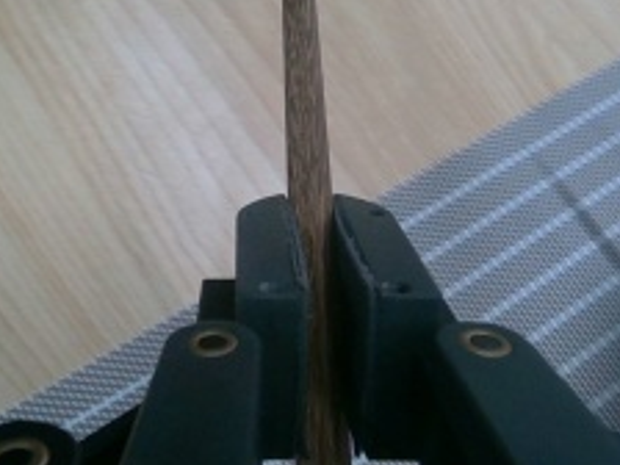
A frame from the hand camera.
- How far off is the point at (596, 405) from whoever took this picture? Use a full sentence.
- Measured from the camera, the point at (596, 405) is 19.2 cm away.
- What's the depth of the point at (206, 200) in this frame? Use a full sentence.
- The distance between the lens and the point at (206, 200) is 19.3 cm.
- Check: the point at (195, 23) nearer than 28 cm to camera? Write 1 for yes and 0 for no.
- 1
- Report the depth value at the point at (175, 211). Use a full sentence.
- The point at (175, 211) lies at roughly 19.0 cm from the camera.
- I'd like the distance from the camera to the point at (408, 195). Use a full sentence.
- Measured from the camera, the point at (408, 195) is 20.5 cm away.
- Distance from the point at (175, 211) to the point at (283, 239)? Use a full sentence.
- The estimated distance from the point at (175, 211) to the point at (283, 239) is 11.0 cm.
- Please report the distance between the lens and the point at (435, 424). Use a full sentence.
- In this image, the depth of the point at (435, 424) is roughly 7.4 cm.
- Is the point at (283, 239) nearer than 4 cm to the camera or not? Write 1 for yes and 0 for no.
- 0
